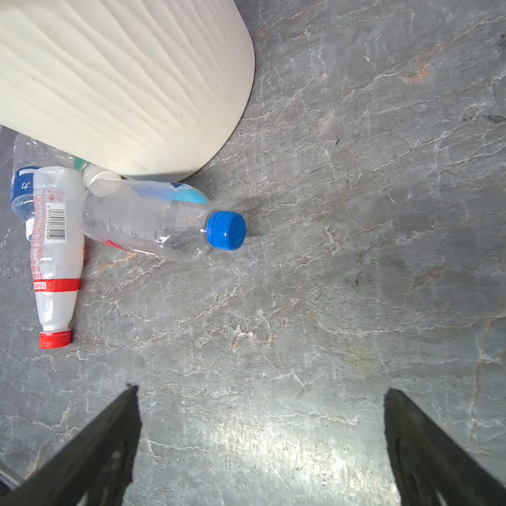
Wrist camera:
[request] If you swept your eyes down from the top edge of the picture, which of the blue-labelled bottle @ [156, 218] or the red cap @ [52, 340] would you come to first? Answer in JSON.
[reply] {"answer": "the blue-labelled bottle"}
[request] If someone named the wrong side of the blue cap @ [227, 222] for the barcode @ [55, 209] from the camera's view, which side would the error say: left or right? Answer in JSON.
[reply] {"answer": "right"}
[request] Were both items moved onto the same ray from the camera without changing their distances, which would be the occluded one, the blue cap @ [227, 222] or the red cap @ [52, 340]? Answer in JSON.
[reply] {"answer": "the red cap"}
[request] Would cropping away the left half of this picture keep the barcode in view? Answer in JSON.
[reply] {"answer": "no"}
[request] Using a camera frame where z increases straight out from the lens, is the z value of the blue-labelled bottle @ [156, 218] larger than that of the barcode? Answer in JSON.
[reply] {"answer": "no"}
